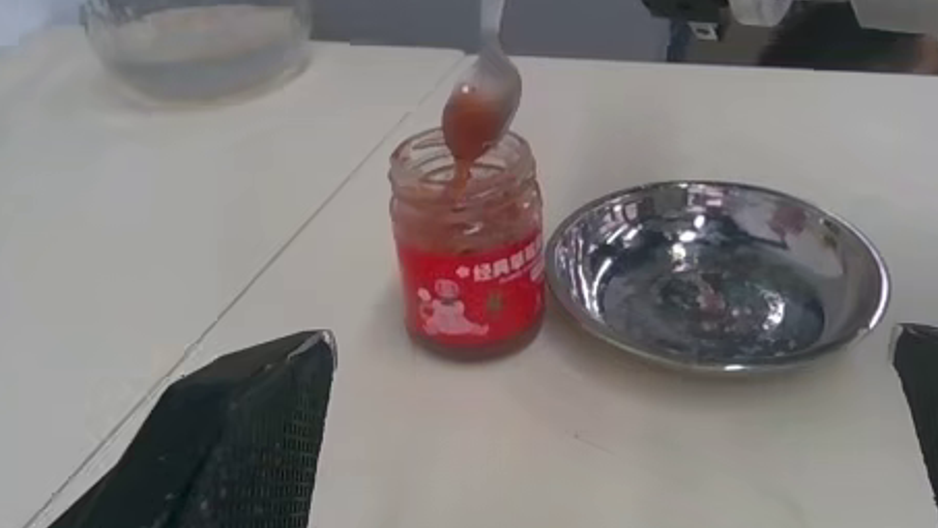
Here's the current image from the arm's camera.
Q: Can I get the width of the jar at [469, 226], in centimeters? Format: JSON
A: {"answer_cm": 5}
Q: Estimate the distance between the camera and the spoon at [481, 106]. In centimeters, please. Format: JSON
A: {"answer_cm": 28}
